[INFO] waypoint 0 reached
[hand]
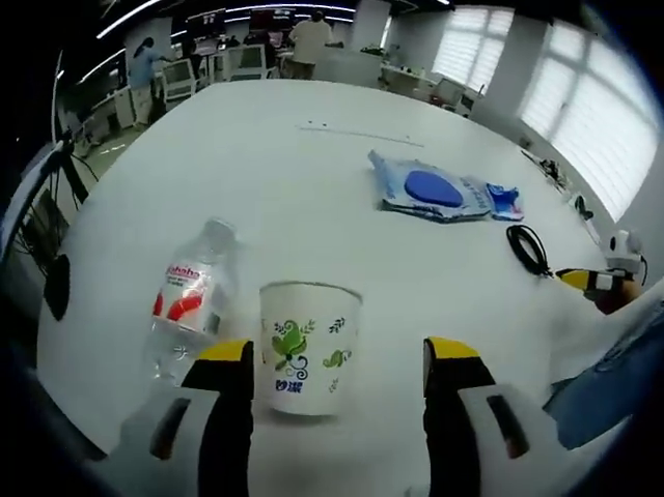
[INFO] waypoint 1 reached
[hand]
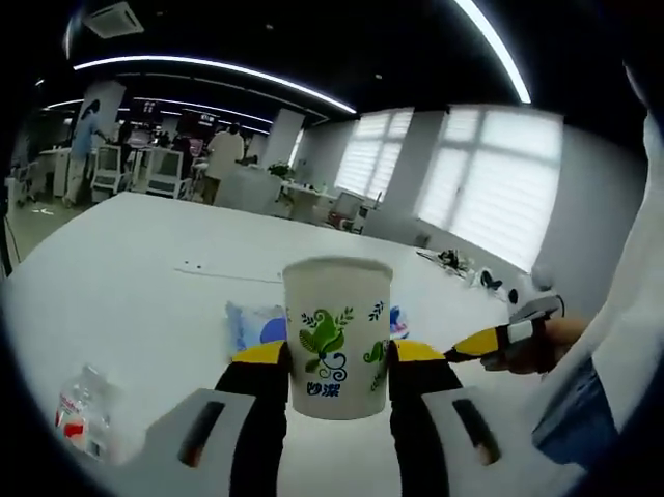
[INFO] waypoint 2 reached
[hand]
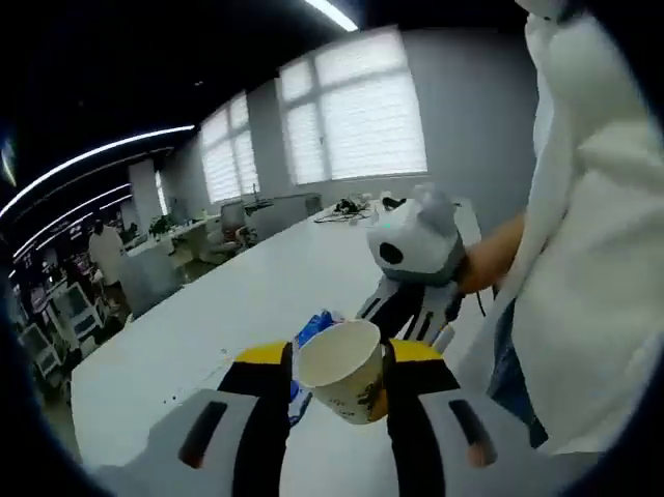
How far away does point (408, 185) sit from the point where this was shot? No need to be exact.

208 cm

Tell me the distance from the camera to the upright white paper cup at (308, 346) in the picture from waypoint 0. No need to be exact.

11 cm

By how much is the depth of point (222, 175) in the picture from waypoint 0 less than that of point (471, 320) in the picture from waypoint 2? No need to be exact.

14 cm

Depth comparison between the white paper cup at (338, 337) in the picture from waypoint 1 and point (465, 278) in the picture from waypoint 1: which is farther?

point (465, 278) in the picture from waypoint 1

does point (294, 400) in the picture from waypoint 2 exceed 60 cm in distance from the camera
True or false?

false

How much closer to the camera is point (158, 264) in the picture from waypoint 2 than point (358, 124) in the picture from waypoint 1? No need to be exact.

310 cm

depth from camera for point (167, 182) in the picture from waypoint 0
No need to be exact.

25 cm

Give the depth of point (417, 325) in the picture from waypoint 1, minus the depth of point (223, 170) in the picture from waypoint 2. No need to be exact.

-292 cm

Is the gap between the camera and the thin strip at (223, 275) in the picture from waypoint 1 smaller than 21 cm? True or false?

false

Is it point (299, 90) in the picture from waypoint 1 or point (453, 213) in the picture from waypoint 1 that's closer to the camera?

point (453, 213) in the picture from waypoint 1

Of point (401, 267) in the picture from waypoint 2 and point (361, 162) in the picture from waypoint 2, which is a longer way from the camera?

point (361, 162) in the picture from waypoint 2

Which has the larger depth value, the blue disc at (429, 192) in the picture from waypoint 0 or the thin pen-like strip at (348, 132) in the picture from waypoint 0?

the thin pen-like strip

